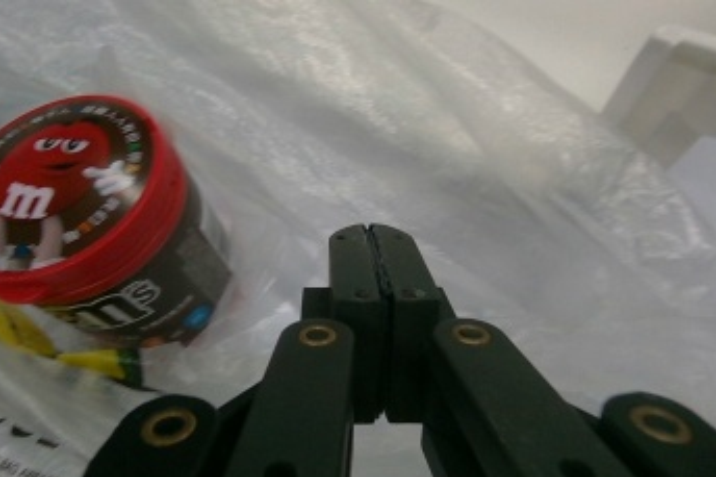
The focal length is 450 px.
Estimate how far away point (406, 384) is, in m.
0.080
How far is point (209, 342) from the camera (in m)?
0.176
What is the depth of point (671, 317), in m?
0.159
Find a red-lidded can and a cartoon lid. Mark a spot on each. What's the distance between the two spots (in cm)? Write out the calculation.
Red-lidded can: pixel (75, 217), depth ≈ 11.6 cm
Cartoon lid: pixel (48, 188), depth ≈ 12.0 cm
Offset in the image plane ≈ 1.3 cm
Depth offset = 12.0 − 11.6 = 0.4 cm
Straight-line distance = √(offset in the image plane² + depth offset²) = √(1.3² + 0.4²) = 1.4 cm
